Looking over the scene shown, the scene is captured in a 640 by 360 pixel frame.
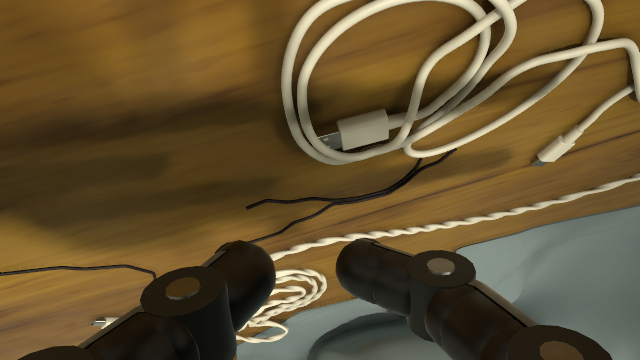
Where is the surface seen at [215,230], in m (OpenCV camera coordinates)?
(-0.058, 0.028, 0.262)

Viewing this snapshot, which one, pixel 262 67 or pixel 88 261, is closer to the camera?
pixel 262 67

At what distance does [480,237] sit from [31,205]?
0.987ft

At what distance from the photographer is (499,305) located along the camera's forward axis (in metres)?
0.098

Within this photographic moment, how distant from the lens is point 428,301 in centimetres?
10.9

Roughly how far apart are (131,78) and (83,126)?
30 millimetres

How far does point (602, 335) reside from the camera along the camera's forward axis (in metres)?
0.477

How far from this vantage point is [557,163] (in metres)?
0.286

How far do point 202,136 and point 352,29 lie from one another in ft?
0.242

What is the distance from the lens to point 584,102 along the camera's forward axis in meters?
0.234

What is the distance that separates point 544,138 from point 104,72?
21.7cm

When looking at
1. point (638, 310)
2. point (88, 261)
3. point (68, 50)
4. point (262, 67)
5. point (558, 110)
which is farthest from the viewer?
point (638, 310)

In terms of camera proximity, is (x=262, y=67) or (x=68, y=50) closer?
(x=68, y=50)

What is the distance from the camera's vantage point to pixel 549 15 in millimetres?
176

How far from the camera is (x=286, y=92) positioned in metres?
0.174

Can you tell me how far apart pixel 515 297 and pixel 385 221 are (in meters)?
0.205

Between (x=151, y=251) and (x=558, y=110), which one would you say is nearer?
(x=558, y=110)

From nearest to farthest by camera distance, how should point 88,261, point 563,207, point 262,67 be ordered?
point 262,67 → point 88,261 → point 563,207

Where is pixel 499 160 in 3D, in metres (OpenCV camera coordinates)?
(0.101, -0.011, 0.266)

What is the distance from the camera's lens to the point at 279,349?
0.510 meters

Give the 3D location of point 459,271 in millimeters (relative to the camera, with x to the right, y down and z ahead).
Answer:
(33, 21, 111)

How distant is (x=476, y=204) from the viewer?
31.2 centimetres

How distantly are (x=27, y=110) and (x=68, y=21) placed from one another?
0.042 metres
